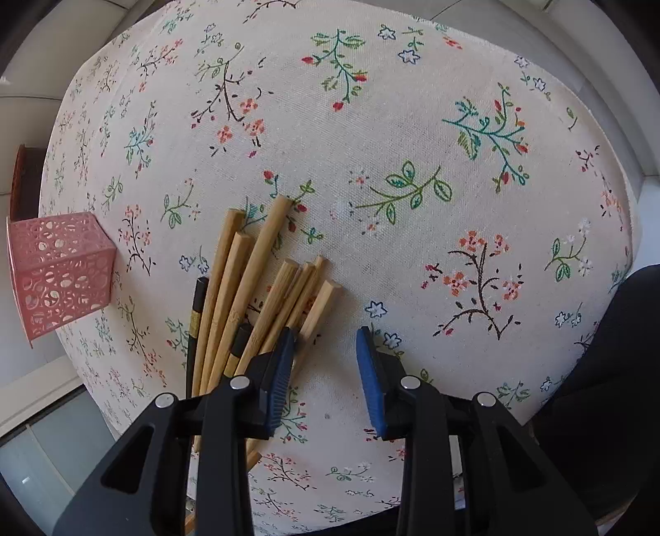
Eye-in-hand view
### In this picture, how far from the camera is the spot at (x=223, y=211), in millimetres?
About 125 millimetres

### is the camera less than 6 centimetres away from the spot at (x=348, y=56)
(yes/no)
No

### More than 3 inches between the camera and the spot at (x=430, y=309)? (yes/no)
Yes

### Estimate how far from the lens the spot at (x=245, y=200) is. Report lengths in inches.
About 4.7 inches

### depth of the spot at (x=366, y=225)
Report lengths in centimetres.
About 10.9 centimetres

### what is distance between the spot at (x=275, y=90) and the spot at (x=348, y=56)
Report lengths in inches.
About 1.6 inches

